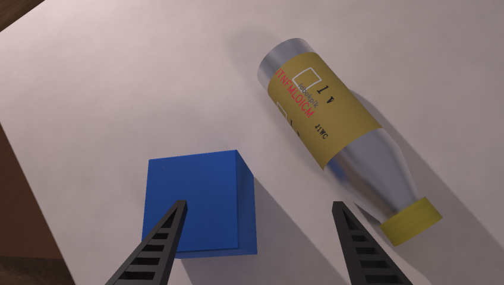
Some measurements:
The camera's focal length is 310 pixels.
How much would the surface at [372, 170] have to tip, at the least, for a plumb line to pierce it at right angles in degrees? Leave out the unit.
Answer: 22
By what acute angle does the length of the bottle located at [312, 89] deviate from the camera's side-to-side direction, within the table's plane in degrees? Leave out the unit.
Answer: 60
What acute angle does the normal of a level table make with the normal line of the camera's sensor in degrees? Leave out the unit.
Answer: 25
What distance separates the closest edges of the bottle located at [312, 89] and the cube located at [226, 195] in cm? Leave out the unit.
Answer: 3.9
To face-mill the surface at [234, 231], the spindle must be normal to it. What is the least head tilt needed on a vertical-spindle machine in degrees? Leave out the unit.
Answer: 2
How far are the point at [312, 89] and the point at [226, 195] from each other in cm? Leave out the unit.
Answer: 8.2
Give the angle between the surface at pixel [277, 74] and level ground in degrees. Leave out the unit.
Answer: 36
